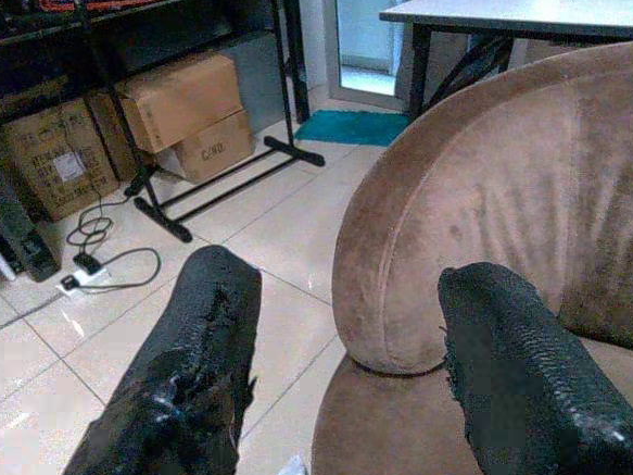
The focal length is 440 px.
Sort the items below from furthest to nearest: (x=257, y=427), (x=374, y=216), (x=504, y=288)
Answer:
(x=257, y=427) > (x=374, y=216) > (x=504, y=288)

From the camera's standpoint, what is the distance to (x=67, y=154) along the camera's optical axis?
1.57 metres

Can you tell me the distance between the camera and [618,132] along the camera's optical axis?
507mm

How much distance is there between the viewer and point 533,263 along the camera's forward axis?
1.809ft

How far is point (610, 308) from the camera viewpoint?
1.835ft

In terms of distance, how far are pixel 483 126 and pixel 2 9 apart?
4.702ft

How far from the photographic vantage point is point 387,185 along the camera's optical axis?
1.675ft

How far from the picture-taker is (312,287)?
47.97 inches

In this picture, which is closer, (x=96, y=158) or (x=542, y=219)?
(x=542, y=219)

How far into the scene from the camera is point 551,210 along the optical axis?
53.2 centimetres

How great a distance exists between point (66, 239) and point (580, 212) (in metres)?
1.55

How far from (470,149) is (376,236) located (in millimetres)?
152

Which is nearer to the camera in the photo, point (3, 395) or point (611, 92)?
point (611, 92)

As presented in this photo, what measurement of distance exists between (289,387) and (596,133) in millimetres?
763

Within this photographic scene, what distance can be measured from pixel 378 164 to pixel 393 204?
0.07m

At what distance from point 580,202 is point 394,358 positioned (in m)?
0.29

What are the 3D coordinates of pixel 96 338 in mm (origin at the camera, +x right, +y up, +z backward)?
(-581, -266, -1161)

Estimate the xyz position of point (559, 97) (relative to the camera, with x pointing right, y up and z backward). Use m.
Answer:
(0.294, 0.170, -0.527)

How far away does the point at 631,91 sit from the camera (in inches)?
19.94

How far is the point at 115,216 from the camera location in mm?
1595

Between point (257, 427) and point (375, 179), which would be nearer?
point (375, 179)

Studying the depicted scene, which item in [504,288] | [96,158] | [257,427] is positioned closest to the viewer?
[504,288]

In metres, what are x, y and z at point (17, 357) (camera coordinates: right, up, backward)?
(-0.776, -0.310, -1.143)
